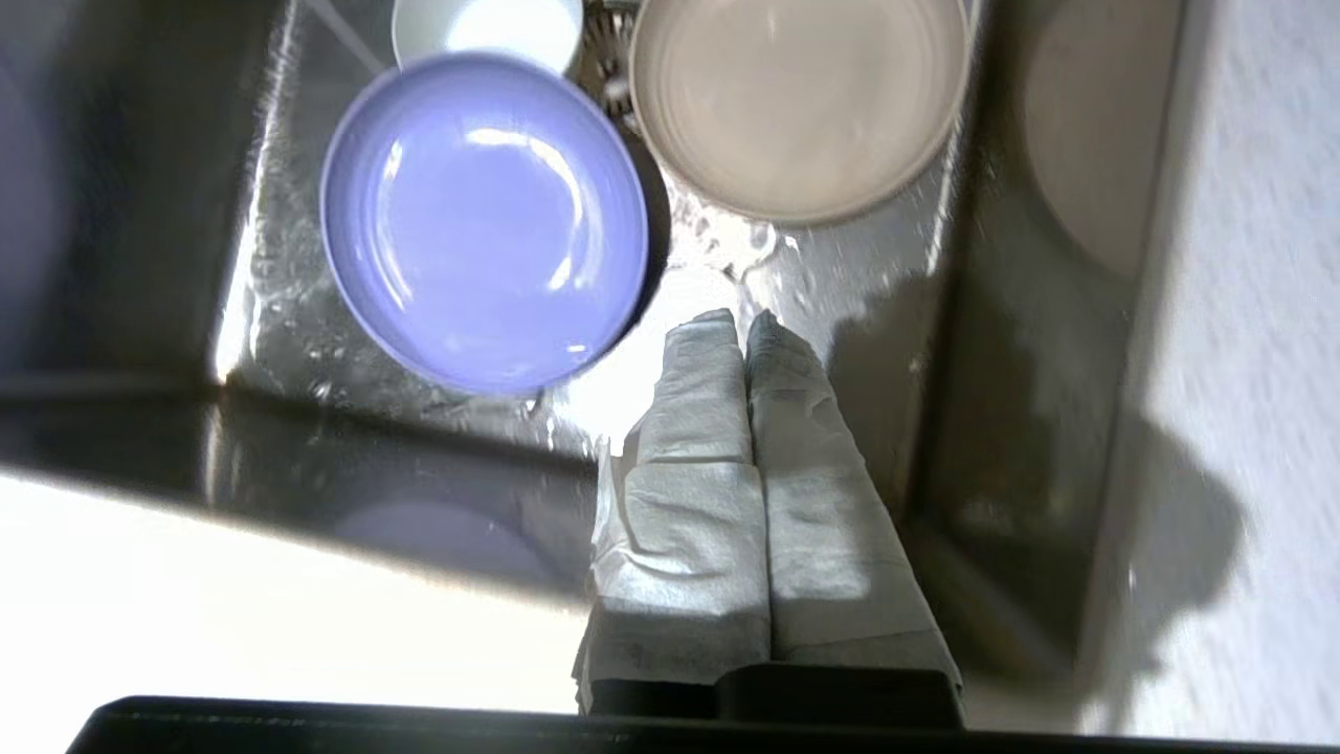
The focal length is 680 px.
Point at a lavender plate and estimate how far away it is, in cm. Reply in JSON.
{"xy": [484, 221], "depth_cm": 40.4}
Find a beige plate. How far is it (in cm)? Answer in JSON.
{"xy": [796, 104], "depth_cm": 42.0}
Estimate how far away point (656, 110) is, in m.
0.424
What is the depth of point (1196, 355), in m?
0.198
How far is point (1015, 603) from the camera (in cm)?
24.0
